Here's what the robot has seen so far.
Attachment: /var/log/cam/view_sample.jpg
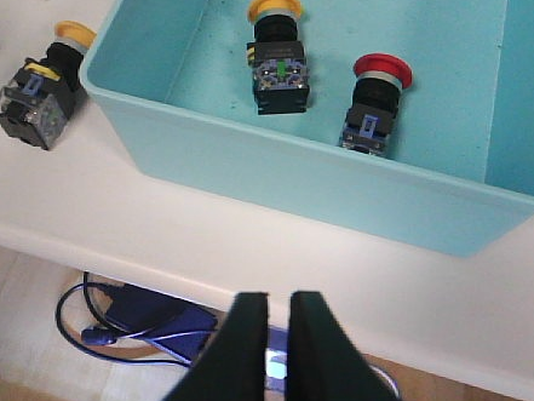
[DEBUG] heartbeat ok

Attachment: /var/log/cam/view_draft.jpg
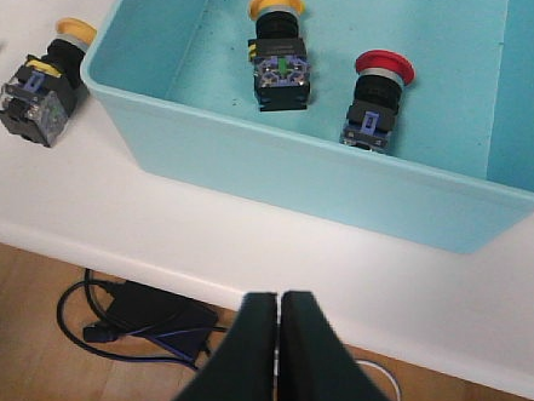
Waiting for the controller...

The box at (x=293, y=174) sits 317 millimetres from the camera.
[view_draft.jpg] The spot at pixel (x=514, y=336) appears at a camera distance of 346 millimetres.
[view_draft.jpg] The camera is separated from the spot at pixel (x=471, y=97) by 406 millimetres.
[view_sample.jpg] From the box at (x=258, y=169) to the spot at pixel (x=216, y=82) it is 115 millimetres.
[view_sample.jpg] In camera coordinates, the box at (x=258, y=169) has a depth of 320 millimetres.
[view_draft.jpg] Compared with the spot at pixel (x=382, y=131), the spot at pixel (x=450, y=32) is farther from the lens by 74 millimetres.
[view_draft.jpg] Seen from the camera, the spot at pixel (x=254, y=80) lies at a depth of 386 millimetres.
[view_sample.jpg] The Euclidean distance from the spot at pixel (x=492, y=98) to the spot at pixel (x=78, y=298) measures 894 millimetres.
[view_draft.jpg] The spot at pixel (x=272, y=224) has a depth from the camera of 370 millimetres.
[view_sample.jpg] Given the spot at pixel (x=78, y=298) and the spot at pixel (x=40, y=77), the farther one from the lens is the spot at pixel (x=78, y=298).
